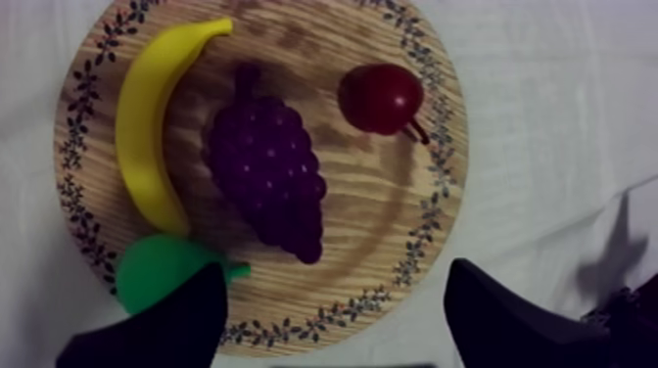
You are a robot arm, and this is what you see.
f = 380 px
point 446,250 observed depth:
32.1 centimetres
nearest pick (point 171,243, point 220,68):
point 171,243
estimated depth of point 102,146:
24.1 centimetres
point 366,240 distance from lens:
29.7 centimetres
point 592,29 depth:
32.8 centimetres
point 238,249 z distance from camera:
28.0 centimetres
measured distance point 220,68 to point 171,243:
12.8 centimetres
